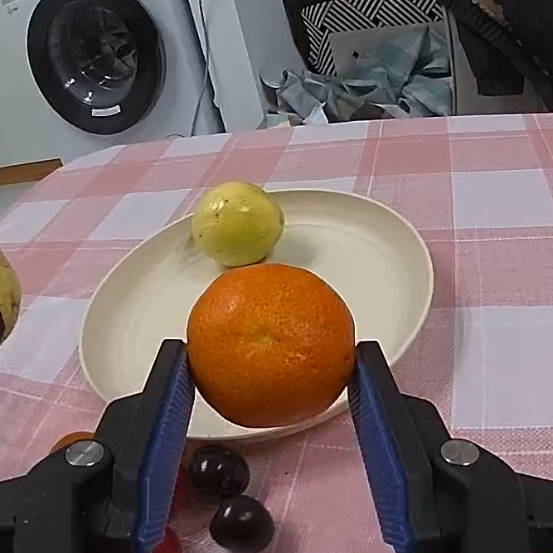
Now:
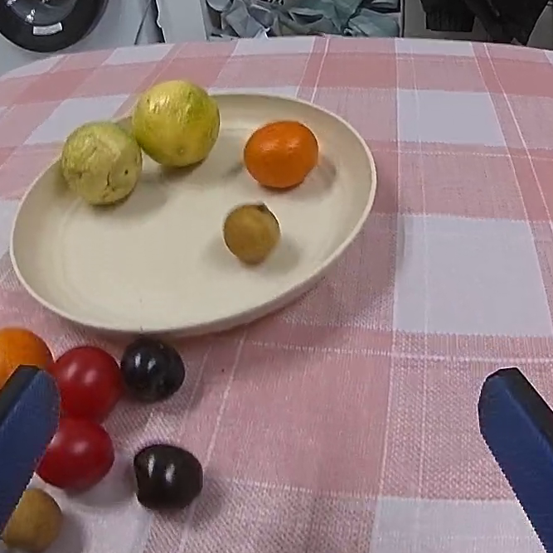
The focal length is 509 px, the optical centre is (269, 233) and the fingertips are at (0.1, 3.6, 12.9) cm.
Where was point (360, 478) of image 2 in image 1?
out of view
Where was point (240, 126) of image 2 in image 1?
[299, 223]
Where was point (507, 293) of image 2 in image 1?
out of view
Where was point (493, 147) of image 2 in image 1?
[548, 228]
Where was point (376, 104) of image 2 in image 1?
[432, 191]
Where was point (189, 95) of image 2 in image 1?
[247, 198]
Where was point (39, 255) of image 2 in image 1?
[108, 354]
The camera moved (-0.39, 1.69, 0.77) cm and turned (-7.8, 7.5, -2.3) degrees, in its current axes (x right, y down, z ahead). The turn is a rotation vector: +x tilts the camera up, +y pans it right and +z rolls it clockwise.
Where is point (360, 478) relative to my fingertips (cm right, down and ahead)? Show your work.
Match in image 1: out of view, so can't triangulate
Estimated depth ≈ 15.9 cm
Right of the camera ≈ 3.1 cm
Down from the camera ≈ 8.5 cm
Offset = (right, down, depth) − fingertips = (3.1, 8.5, 15.9) − (0.1, 3.6, 12.9) = (3.0, 4.9, 3.0) cm
Between the fingers? no
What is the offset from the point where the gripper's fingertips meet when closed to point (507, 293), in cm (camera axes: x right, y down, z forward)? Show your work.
Match in image 1: out of view, so can't triangulate
Estimated depth ≈ 20.9 cm
Right of the camera ≈ 10.7 cm
Down from the camera ≈ 2.7 cm
Offset = (right, down, depth) − fingertips = (10.7, 2.7, 20.9) − (0.1, 3.6, 12.9) = (10.6, -0.9, 8.0) cm
Between the fingers? no
